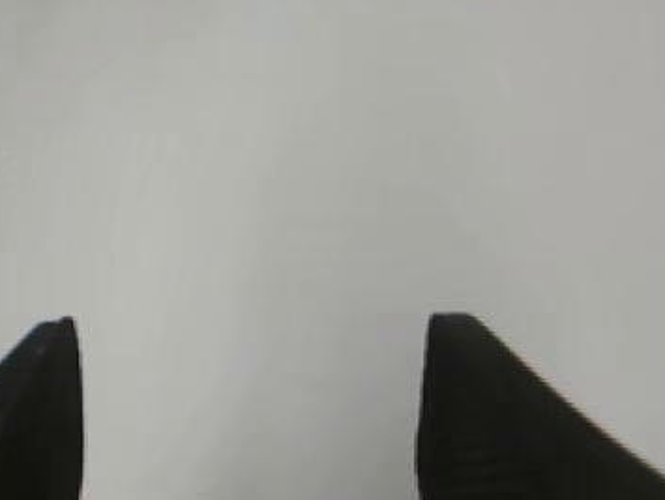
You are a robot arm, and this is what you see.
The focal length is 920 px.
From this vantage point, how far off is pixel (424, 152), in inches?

16 inches.

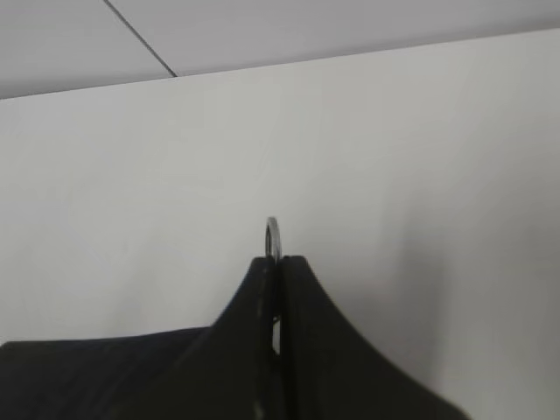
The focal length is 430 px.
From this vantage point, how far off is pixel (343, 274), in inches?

10 inches.

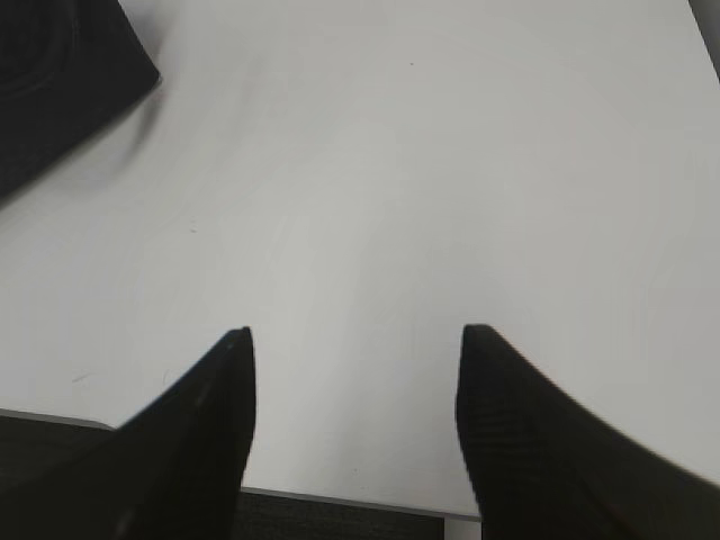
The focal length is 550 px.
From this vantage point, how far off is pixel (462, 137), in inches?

18 inches.

